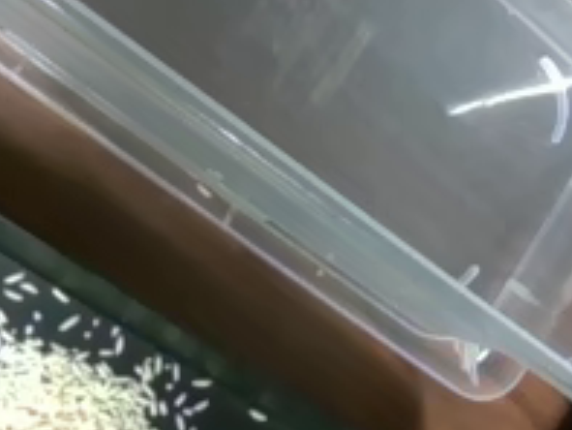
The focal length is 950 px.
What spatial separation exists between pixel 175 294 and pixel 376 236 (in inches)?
3.59

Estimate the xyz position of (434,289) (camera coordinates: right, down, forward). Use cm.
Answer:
(3.8, 2.0, 25.0)

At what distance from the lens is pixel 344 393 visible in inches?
13.11

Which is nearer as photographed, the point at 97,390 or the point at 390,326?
the point at 97,390

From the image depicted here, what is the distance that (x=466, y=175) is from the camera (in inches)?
13.63

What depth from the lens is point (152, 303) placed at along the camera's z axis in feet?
1.015

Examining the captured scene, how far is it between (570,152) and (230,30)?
13.5 cm

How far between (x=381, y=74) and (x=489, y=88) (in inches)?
1.64

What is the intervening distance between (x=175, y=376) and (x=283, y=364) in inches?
1.53

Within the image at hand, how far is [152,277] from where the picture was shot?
309mm

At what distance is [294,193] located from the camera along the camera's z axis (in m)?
0.251

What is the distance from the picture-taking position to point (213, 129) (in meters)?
0.245

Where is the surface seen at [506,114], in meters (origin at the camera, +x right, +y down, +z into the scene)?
(0.078, -0.035, 0.352)

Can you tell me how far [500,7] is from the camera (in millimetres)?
350

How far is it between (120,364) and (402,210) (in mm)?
112

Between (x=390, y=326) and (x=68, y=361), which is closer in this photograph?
(x=68, y=361)

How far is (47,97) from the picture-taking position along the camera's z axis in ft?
0.975

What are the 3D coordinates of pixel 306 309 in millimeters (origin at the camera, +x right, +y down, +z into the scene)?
(6, 33, 328)

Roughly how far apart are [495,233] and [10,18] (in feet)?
0.604

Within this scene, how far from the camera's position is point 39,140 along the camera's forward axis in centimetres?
29.8
